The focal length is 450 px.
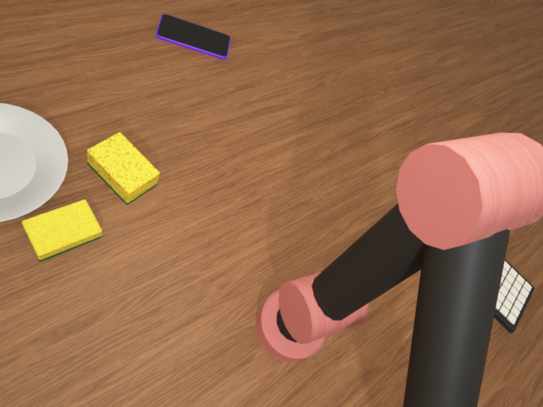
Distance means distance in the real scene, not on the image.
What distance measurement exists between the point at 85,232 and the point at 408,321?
0.554m

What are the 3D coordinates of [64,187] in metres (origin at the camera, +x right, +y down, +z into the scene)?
(-0.320, -0.025, 0.691)

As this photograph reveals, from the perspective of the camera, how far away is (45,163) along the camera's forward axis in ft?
2.263

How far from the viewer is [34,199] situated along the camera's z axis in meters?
0.652

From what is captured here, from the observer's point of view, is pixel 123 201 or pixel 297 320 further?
pixel 123 201

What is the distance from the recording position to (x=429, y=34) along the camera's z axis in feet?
4.160

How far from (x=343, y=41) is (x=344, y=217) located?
50.4 cm

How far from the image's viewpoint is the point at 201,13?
98.4cm

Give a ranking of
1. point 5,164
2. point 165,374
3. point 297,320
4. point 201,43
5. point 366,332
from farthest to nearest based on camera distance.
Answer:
1. point 201,43
2. point 366,332
3. point 5,164
4. point 165,374
5. point 297,320

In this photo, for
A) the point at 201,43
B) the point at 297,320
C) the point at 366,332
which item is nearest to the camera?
the point at 297,320

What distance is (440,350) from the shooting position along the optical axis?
14.88 inches

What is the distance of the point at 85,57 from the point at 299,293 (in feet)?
1.949

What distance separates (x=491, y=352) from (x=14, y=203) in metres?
0.836

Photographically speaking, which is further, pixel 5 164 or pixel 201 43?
pixel 201 43

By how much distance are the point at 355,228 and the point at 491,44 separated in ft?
2.943

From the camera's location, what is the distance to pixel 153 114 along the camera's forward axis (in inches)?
32.00

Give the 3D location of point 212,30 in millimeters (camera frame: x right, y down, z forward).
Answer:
(-127, -369, 958)

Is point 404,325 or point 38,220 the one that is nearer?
point 38,220

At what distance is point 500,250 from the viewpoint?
0.352m

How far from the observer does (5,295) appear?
0.593 m

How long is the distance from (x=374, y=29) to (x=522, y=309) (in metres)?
0.768

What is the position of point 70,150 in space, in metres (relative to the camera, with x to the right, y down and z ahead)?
(-0.325, -0.086, 0.724)

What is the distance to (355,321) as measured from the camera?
0.588 metres
